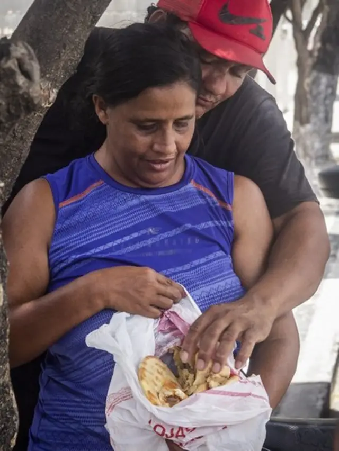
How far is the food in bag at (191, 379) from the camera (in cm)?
258.9
